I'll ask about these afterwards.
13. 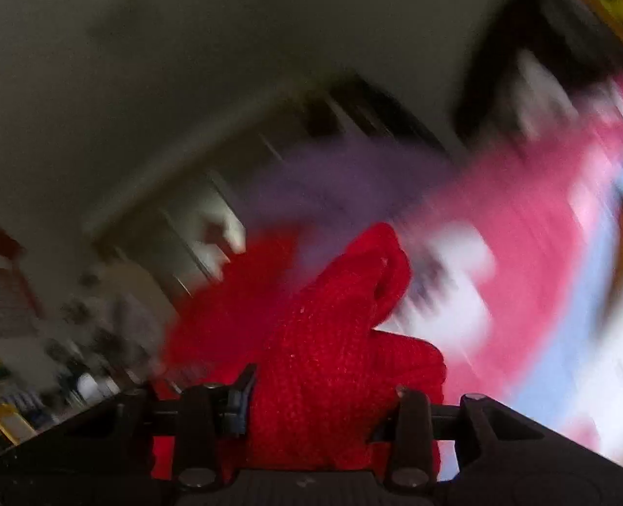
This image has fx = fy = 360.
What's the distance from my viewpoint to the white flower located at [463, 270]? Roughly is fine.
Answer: 0.4 m
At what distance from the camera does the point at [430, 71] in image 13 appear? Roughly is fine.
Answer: 2.3 m
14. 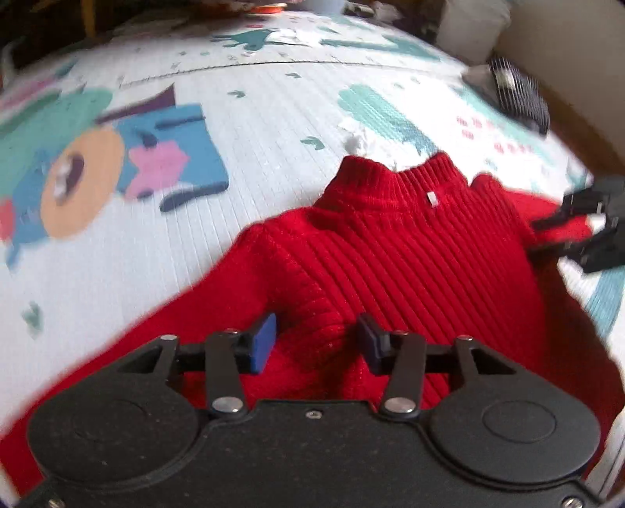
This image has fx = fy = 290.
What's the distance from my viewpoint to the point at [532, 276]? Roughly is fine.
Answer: 0.2 m
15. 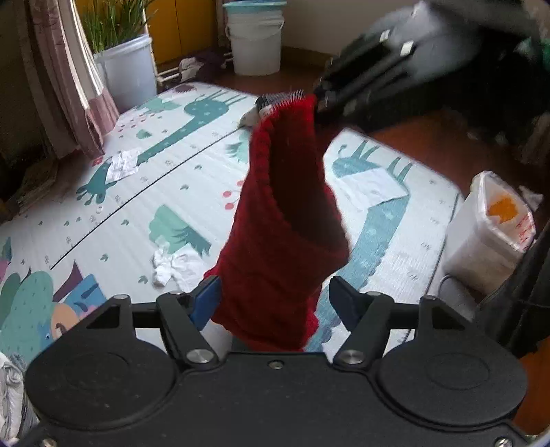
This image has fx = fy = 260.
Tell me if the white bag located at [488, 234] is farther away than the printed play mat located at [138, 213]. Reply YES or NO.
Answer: NO
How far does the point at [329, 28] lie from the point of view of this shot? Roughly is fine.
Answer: 1.2 m
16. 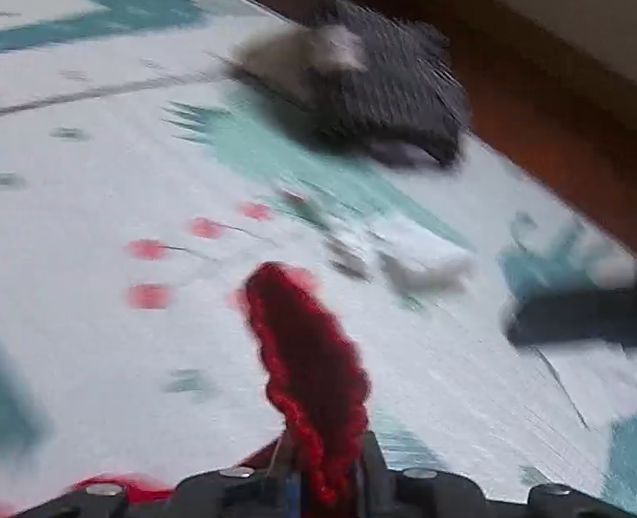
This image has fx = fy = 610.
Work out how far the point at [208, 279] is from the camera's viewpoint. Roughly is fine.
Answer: 0.4 m
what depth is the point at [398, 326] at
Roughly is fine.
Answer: 0.4 m
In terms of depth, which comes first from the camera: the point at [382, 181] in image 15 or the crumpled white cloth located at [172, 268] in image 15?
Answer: the crumpled white cloth located at [172, 268] in image 15
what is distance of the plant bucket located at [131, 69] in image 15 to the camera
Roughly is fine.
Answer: 0.9 m
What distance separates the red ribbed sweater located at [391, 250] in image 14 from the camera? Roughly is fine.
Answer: 0.2 m
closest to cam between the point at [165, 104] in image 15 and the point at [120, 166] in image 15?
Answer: the point at [120, 166] in image 15
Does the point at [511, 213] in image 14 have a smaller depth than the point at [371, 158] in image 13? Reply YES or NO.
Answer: YES
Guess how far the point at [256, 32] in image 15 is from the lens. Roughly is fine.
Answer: 1.1 m
